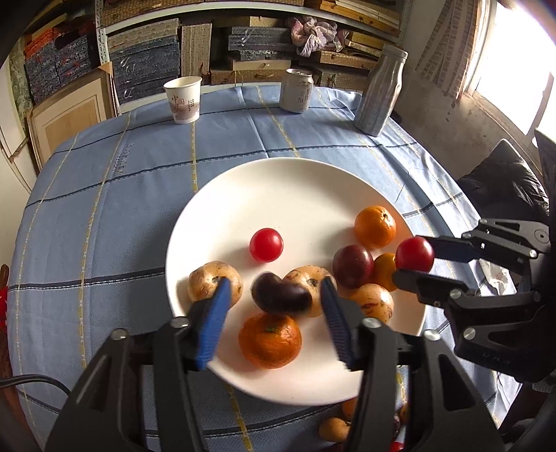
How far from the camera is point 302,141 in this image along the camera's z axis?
34.3 cm

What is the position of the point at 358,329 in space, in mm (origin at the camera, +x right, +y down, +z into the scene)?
(33, 39, 73)

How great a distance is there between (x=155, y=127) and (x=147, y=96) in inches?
36.34

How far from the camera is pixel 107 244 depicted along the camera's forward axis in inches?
7.73

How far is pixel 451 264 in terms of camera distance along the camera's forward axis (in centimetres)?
23.3

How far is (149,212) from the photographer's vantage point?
229 millimetres

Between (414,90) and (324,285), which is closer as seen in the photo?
(324,285)

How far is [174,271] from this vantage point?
0.518 ft

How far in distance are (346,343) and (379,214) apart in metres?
0.165

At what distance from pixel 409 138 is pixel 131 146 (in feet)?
1.956

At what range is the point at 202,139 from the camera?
0.323 meters

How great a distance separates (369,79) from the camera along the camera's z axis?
318 mm

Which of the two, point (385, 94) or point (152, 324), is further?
point (385, 94)

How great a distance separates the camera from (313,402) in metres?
0.111

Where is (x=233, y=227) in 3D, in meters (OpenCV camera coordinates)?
(-0.043, -0.002, 0.217)

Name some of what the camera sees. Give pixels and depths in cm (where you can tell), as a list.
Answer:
- window [514,70]
- dark fruit [281,294]: 11.6 cm

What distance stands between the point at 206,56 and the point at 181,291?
1.258 metres

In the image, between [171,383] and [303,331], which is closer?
[171,383]
